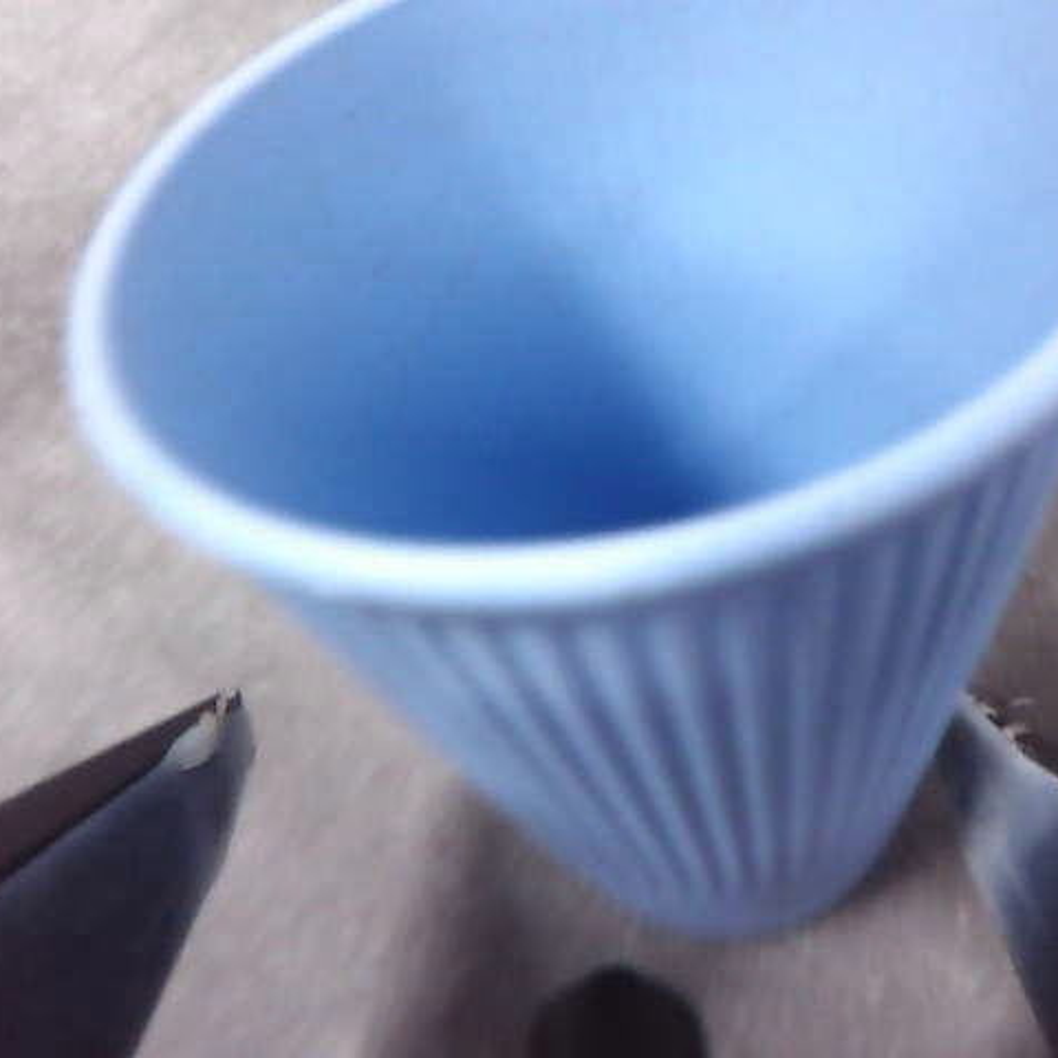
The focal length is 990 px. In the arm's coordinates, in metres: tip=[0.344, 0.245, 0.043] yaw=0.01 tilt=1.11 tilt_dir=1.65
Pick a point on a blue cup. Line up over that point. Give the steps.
Blue cup: at (624, 358)
Where the gripper would land: (623, 817)
Error right in the image ≈ 0.007 m
Error up in the image ≈ 0.034 m
Image right, in the arm's axes = (cos(yaw), sin(yaw)) = (cos(0.01), sin(0.01)) = (1.000, 0.010)
Image up, in the arm's axes = (-sin(yaw), cos(yaw)) = (-0.010, 1.000)
Move = error right · image right + error up · image up = 0.007 · (1.000, 0.010) + 0.034 · (-0.010, 1.000) = (0.007, 0.034) m
Target = tip + move = (0.344, 0.245) + (0.007, 0.034) = (0.351, 0.279) m
Length of the move = √(0.007² + 0.034²) = 0.035 m
Already lined up (within 0.02 m)? 0.035 ≥ 0.02, so no
